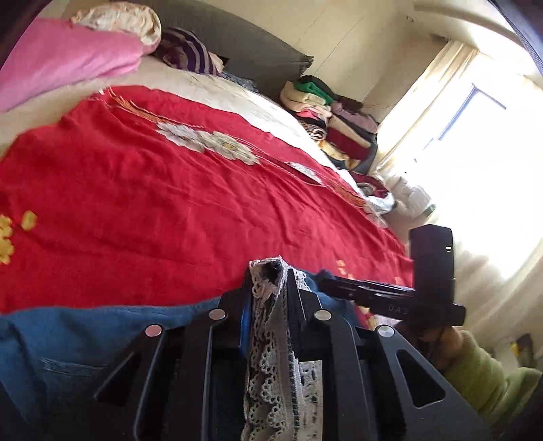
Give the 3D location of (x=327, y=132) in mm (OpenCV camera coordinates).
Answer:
(500, -788, 1640)

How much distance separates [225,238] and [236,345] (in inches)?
6.04

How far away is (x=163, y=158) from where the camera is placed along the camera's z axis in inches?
8.62

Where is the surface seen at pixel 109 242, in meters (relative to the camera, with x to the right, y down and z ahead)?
(-0.127, 0.014, 0.129)

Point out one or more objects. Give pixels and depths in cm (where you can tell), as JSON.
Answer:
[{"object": "red bedspread", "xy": [170, 204], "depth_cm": 18.9}, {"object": "pink blanket", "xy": [64, 58]}]

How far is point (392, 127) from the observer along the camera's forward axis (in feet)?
5.268

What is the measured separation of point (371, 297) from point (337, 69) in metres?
2.626

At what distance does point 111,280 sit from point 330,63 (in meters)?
2.645

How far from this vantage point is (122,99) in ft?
0.932

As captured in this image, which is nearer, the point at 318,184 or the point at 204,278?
the point at 204,278

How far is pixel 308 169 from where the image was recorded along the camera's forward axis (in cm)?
56.0

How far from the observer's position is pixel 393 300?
0.150 meters

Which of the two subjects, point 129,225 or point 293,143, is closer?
point 129,225

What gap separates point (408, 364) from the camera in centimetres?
4.5

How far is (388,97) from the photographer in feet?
6.058

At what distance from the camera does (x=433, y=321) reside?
0.130 meters

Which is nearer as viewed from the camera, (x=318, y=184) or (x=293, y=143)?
(x=318, y=184)

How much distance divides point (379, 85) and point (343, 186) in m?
2.503
